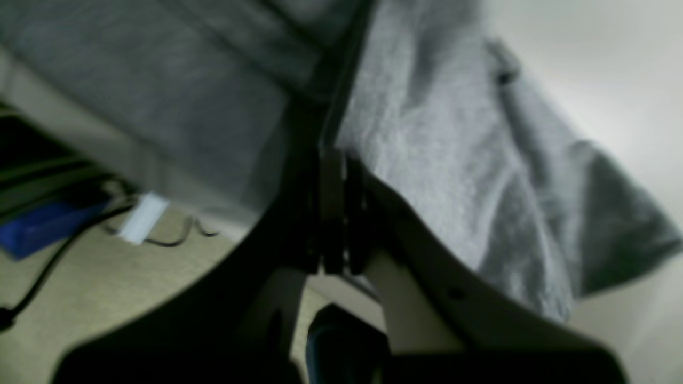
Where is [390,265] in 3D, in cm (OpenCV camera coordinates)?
(1.3, 2.0, 7.9)

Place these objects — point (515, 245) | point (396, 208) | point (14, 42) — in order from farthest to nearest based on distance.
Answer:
point (515, 245)
point (14, 42)
point (396, 208)

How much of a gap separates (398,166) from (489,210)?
79mm

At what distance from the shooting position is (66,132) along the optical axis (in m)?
0.161

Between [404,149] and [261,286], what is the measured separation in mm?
140

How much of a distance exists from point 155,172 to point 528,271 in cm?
26.4

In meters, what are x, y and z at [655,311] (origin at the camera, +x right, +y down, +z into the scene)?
(0.332, 0.126, 0.303)

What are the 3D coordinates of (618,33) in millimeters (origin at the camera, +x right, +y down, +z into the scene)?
(214, -123, 222)

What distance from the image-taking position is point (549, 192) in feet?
0.736

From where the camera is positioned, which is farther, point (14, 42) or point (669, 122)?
point (669, 122)

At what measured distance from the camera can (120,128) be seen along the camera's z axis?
0.528 feet

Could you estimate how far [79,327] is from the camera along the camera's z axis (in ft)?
3.089

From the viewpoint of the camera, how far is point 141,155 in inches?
6.59

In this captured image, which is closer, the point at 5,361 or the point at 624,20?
the point at 624,20

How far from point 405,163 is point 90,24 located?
0.184 m

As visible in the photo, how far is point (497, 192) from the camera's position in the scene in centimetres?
20.5

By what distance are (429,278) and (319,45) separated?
15.5 cm

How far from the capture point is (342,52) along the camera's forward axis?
17.4 centimetres

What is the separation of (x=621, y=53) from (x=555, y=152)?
0.097 m

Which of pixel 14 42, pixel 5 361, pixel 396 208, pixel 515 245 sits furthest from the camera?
pixel 5 361

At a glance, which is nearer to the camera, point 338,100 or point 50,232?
point 338,100

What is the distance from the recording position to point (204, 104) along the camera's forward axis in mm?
167

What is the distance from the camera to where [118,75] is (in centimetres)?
15.4
